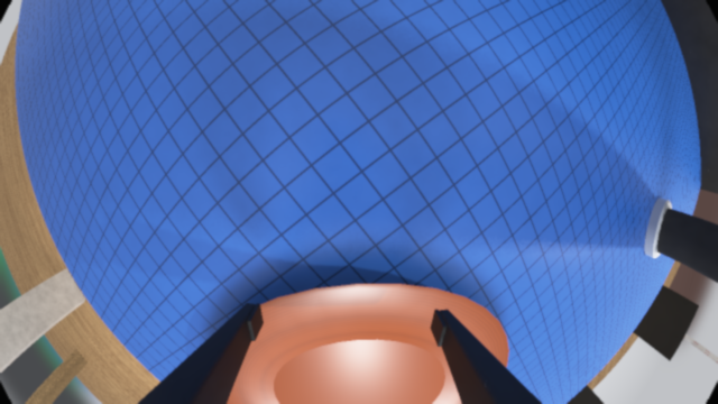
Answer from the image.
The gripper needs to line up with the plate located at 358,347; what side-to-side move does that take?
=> 0.006 m to the right
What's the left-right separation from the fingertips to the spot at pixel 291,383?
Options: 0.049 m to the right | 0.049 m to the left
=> 0.049 m to the left
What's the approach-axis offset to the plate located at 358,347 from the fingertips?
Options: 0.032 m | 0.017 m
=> 0.032 m
